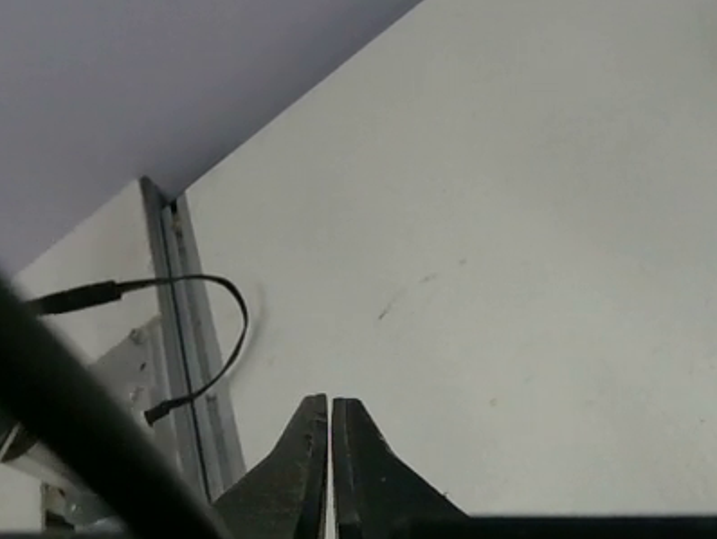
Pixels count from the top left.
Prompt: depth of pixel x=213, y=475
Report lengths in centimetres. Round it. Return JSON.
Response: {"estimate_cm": 42}

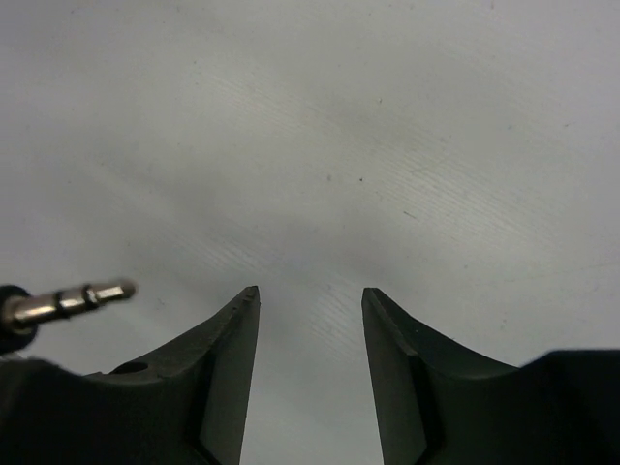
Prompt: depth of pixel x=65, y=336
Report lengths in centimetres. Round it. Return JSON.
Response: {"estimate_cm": 33}

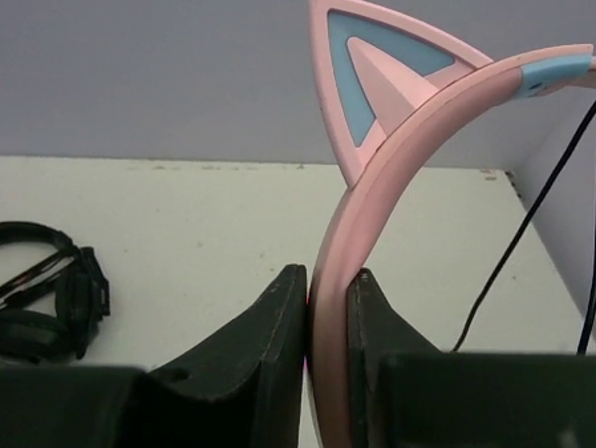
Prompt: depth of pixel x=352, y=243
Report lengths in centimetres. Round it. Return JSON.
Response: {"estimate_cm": 12}

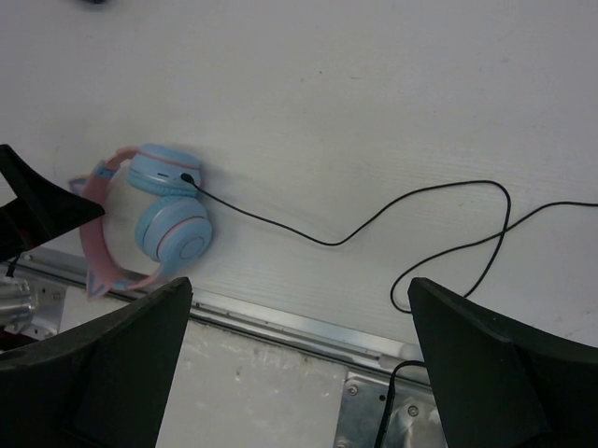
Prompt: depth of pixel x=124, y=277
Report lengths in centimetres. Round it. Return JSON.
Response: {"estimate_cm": 48}

